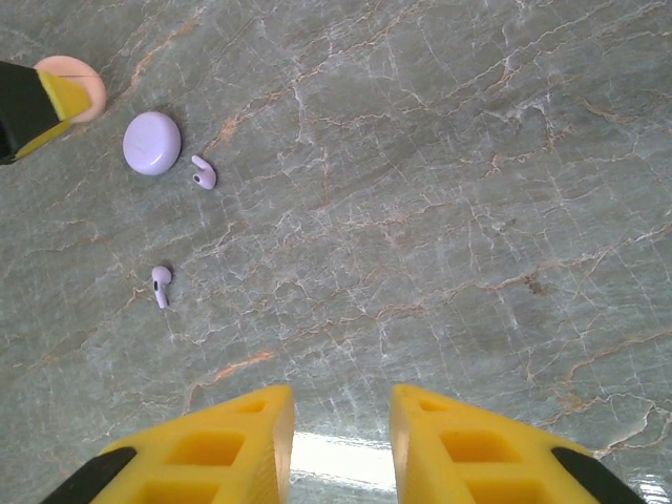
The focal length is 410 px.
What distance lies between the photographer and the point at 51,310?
0.37 meters

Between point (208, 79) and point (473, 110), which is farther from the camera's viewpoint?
point (208, 79)

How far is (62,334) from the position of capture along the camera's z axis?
0.37 meters

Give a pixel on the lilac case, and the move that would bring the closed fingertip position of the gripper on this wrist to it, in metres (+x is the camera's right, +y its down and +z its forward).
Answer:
[152,143], offset (-0.143, -0.115, 0.218)

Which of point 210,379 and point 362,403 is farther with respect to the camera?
point 210,379

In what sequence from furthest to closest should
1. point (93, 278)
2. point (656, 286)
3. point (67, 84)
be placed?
point (93, 278) > point (67, 84) > point (656, 286)

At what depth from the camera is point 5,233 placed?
0.40 meters

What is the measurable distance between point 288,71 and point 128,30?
0.562 ft

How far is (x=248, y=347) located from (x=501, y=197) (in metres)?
0.20

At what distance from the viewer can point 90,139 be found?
36.5cm

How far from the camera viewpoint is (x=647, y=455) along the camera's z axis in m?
0.20

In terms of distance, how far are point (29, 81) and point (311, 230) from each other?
0.21 metres

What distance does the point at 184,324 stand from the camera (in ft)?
1.04

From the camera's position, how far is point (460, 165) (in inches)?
9.64

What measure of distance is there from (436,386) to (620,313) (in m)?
0.11

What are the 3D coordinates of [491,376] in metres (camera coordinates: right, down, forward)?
(0.086, 0.073, 0.233)

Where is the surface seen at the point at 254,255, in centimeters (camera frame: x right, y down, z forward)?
(-6.1, 0.5, 29.5)

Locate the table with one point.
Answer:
(473, 158)

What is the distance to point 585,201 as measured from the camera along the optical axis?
0.721 feet
